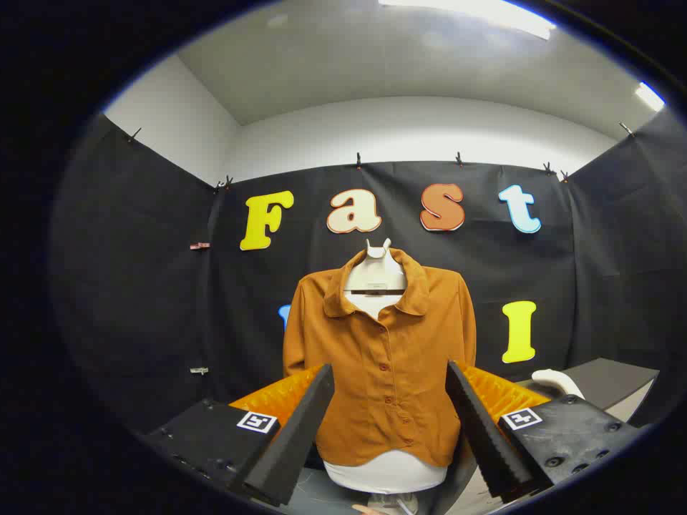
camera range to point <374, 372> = 42.5 cm
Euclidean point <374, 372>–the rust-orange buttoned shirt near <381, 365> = 2.3 cm
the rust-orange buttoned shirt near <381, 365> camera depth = 42.6 cm
